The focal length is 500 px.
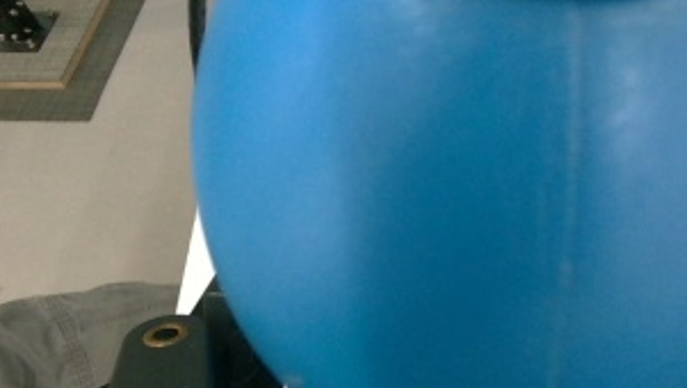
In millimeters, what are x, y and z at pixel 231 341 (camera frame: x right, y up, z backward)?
(-19, -25, -83)

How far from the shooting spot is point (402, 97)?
0.156ft

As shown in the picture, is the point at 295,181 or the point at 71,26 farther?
the point at 71,26

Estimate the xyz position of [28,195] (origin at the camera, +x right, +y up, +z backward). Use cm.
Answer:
(-75.1, -0.4, -121.6)

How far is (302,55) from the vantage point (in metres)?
0.051

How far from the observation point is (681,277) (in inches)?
1.90

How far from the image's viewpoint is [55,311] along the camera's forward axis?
16.80 inches

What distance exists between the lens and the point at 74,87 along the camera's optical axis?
1405 millimetres

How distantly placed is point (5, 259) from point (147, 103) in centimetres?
50.0

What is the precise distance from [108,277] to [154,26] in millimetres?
818

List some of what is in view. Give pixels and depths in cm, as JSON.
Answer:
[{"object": "bottle", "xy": [500, 208], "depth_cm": 4.8}]

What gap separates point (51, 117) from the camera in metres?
1.350

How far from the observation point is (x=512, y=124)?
4.6 centimetres

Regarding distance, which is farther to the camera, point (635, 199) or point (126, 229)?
point (126, 229)

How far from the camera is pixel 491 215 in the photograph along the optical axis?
48 millimetres

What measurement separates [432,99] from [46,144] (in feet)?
4.822

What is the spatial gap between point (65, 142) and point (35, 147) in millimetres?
76

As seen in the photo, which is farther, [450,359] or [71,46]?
[71,46]
